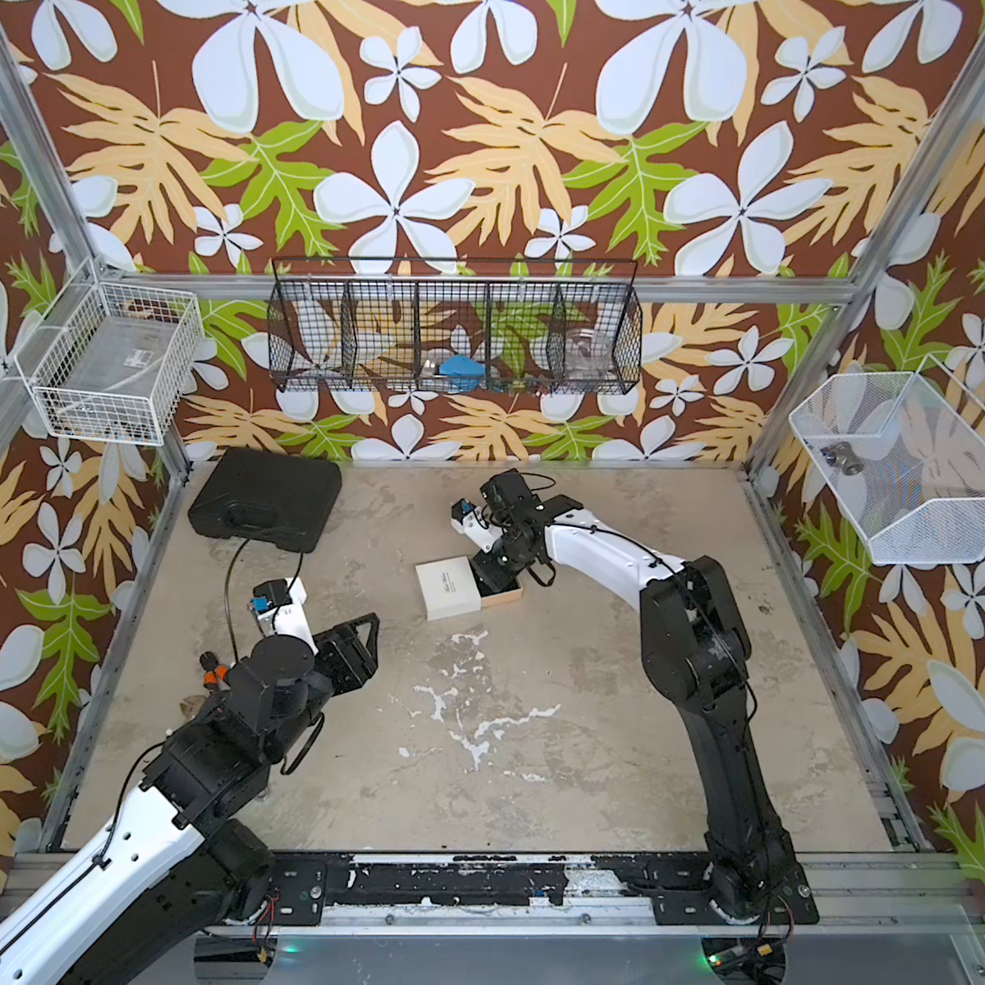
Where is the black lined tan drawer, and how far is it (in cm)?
(510, 590), 100.8 cm
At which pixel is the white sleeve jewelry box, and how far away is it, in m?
(448, 586), 1.007 m
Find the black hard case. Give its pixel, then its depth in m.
(265, 495), 1.125 m
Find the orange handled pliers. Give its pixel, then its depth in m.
(212, 671), 0.933 m
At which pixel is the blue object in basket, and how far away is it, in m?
(463, 372), 0.956 m
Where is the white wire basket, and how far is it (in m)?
(112, 359), 0.868 m
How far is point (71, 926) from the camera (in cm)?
43.9
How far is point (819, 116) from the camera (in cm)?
78.3
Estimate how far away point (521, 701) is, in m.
0.92
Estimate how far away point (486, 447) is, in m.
1.24
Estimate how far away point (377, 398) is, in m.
1.14
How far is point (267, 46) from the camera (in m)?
0.72
